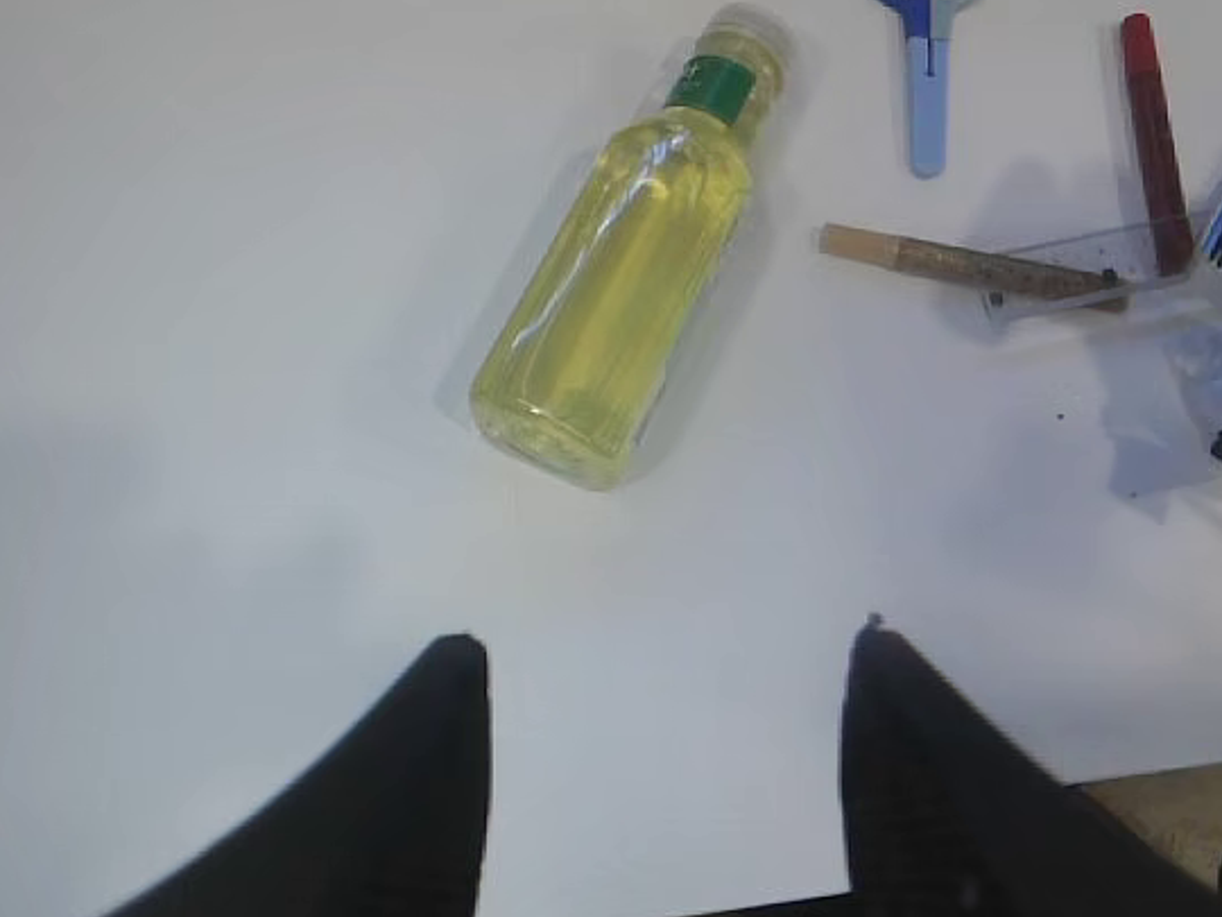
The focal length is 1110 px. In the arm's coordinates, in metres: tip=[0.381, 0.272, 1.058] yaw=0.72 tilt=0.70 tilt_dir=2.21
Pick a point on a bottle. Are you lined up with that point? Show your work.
Bottle: pixel (573, 372)
Going straight down, the gripper lands at: (601, 773)
Offset right in the picture: about -0.014 m
Offset up in the picture: about 0.132 m
Picture right, in the arm's axes = (cos(yaw), sin(yaw)) = (cos(0.72), sin(0.72)) = (0.752, 0.659)
Picture up, in the arm's axes = (-sin(yaw), cos(yaw)) = (-0.659, 0.752)
Move = offset right * picture right + offset up * picture up = -0.014 * (0.752, 0.659) + 0.132 * (-0.659, 0.752) = (-0.098, 0.090) m
Goal = tip + move = (0.381, 0.272) + (-0.098, 0.090) = (0.283, 0.362) m
Length of the move = sqrt((-0.098)^2 + 0.090^2) = 0.133 m
Lined up (within 0.02 m)? 0.133 >= 0.02, so no
